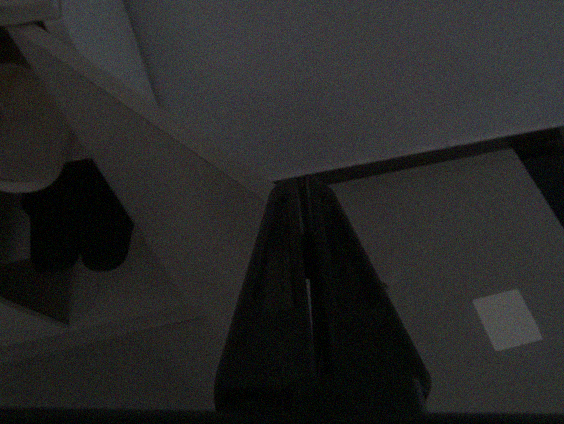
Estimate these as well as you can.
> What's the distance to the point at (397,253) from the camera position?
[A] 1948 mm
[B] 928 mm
[B] 928 mm
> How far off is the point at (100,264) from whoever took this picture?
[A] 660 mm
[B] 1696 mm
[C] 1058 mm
[A] 660 mm
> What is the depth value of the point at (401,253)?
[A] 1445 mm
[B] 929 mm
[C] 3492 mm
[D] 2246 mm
[B] 929 mm
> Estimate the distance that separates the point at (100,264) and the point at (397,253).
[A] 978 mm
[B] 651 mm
[B] 651 mm
